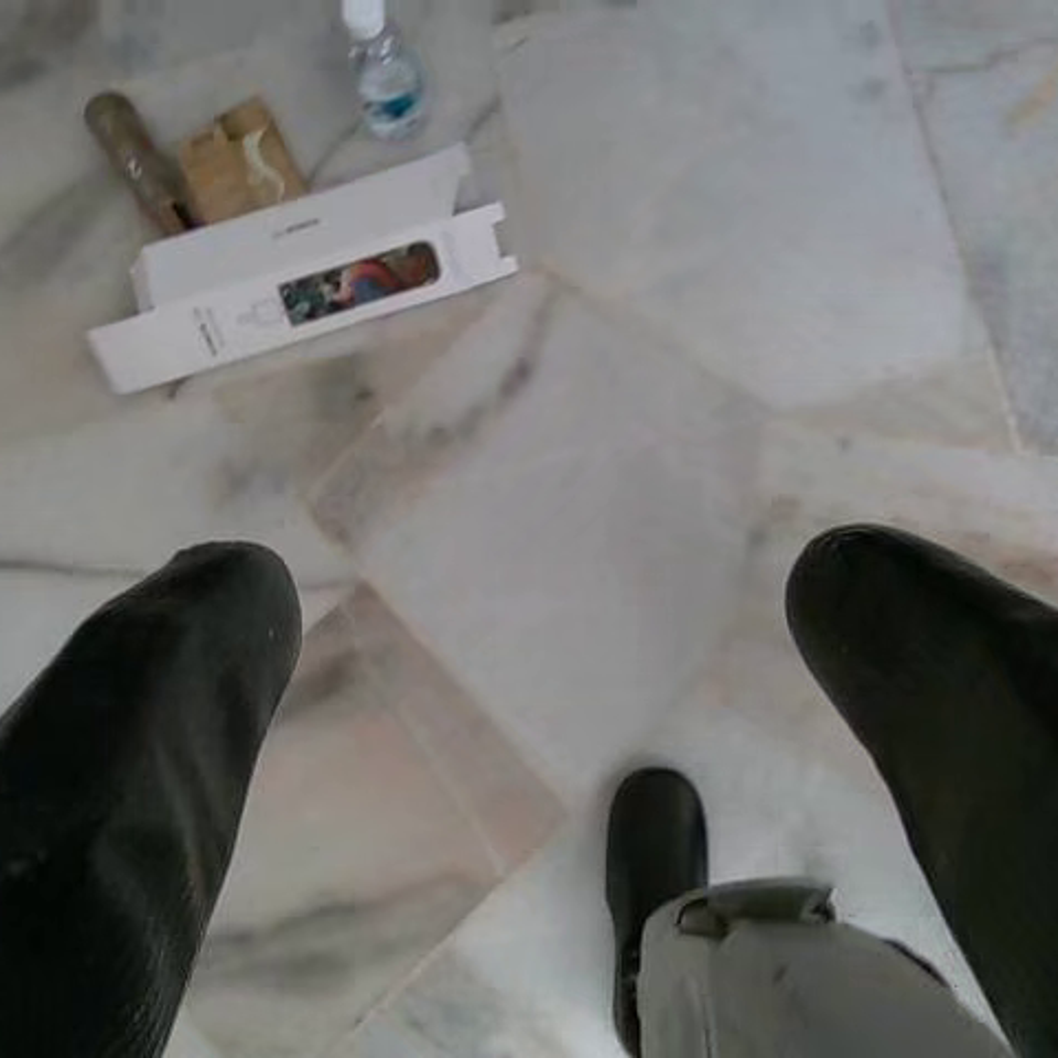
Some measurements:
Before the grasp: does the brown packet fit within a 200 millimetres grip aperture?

Yes.

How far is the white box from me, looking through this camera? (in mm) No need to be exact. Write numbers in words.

Seven hundred nine millimetres.

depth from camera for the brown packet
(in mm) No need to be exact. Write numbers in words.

Seven hundred forty-six millimetres.

